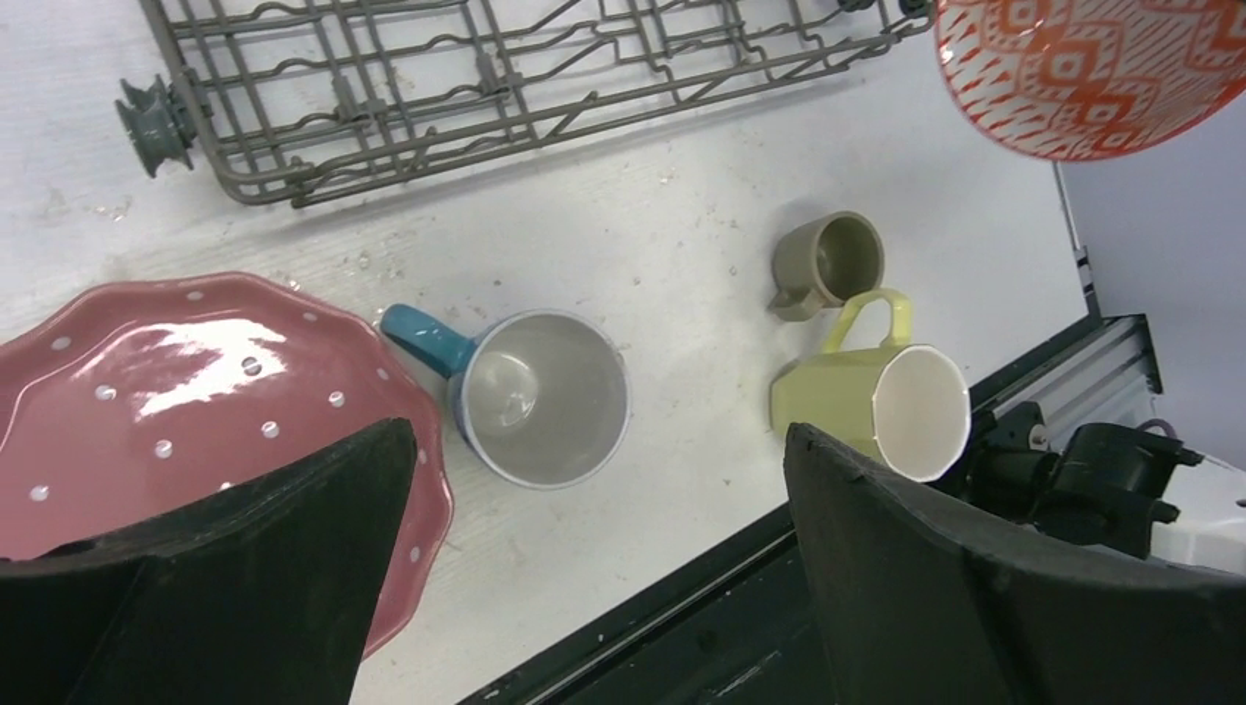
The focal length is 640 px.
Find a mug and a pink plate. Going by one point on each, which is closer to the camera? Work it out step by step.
Mug: pixel (538, 375), depth ≈ 38.6 cm
Pink plate: pixel (188, 381), depth ≈ 27.5 cm
Comparison: 27.5 < 38.6
Closer to the camera: pink plate
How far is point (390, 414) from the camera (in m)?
0.306
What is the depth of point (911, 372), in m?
0.397
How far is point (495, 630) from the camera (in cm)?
38.3
